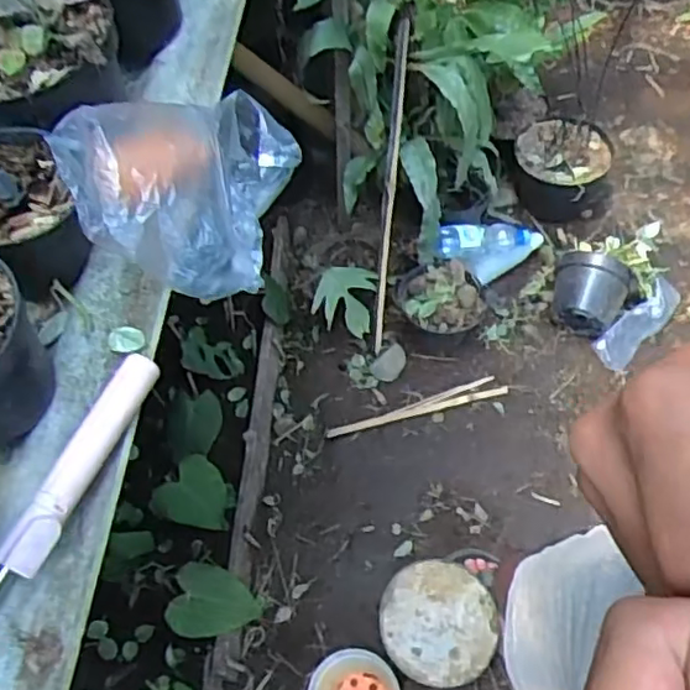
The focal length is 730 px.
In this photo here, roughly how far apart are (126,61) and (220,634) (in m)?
0.914

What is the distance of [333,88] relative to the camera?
1349 mm

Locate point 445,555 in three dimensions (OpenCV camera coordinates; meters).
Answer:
(0.179, 0.375, 1.288)

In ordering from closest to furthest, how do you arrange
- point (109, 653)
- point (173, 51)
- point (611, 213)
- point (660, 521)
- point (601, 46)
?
1. point (660, 521)
2. point (173, 51)
3. point (109, 653)
4. point (611, 213)
5. point (601, 46)

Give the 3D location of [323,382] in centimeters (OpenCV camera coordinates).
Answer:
(-4.4, 7.7, 148.8)

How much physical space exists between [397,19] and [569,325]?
0.683 metres

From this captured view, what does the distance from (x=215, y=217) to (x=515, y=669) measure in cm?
49.8

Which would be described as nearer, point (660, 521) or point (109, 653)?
point (660, 521)

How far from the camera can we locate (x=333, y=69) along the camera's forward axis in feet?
4.263

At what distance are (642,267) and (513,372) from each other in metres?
0.326

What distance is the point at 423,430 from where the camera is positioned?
4.691ft

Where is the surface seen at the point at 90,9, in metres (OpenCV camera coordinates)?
(-0.224, -0.296, 0.639)

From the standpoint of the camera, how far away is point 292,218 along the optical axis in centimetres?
168.5

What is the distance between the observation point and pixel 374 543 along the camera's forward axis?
4.355 ft

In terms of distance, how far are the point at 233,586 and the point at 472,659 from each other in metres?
0.421

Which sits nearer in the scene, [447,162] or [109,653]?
[109,653]

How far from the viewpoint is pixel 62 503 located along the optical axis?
0.494 metres

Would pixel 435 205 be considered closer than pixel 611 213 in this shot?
Yes

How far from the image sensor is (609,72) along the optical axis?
1.854m

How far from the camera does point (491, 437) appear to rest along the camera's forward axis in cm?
140.9

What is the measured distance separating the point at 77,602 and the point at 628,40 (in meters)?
1.965

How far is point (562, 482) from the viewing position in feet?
4.436

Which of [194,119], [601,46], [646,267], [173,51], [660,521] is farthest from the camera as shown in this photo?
[601,46]
